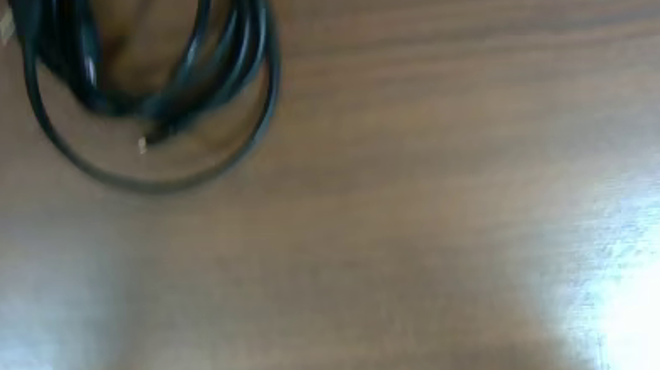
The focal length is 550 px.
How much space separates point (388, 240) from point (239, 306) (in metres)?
0.108

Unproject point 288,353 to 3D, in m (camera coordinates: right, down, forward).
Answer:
(-0.028, 0.114, 0.366)

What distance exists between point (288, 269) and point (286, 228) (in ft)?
0.090

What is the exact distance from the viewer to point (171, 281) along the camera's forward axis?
360 mm

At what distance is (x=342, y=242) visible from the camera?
0.339 metres

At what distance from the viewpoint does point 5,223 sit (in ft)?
1.183

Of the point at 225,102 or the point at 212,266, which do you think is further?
the point at 212,266

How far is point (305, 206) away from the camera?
0.336 metres

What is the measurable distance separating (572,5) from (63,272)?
34.7 centimetres

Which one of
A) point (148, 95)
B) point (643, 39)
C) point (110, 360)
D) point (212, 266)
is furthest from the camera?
point (110, 360)

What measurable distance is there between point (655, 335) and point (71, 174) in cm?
38.2

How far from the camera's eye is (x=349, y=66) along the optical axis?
310mm

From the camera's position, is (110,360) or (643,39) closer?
(643,39)

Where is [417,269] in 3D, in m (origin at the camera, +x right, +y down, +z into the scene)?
(0.055, 0.053, 0.339)

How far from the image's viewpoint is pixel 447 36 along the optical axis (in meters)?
0.300

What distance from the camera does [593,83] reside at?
0.975 feet

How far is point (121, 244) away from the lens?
14.02 inches

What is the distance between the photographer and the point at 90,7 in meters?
0.316

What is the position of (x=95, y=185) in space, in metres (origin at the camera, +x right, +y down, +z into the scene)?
(-0.142, 0.001, 0.347)

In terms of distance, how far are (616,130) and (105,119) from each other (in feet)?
0.966

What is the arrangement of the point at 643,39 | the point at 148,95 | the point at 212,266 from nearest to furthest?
1. the point at 643,39
2. the point at 148,95
3. the point at 212,266

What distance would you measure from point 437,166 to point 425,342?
0.119 metres

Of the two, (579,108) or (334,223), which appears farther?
(334,223)
